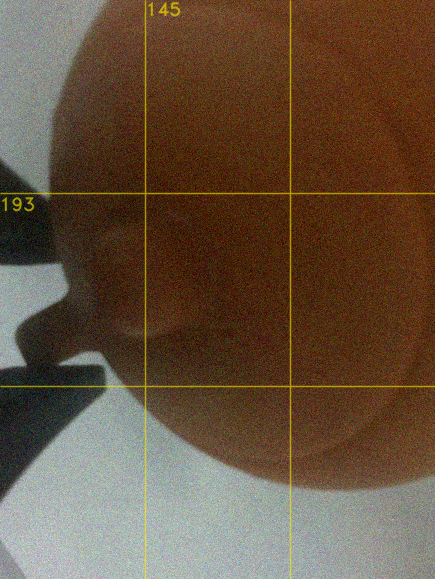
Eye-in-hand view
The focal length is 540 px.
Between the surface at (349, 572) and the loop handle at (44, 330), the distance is 12 cm.
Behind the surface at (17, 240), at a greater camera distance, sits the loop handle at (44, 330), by 2 cm.
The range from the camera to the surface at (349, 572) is 16 cm.
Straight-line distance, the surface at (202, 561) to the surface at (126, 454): 5 cm.
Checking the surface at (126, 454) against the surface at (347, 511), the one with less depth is the surface at (347, 511).
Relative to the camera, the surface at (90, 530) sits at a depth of 24 cm.
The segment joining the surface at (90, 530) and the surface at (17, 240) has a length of 20 cm.
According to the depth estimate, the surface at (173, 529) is 21 cm from the camera.
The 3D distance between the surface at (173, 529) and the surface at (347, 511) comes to 8 cm.
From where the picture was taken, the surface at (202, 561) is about 20 cm away.
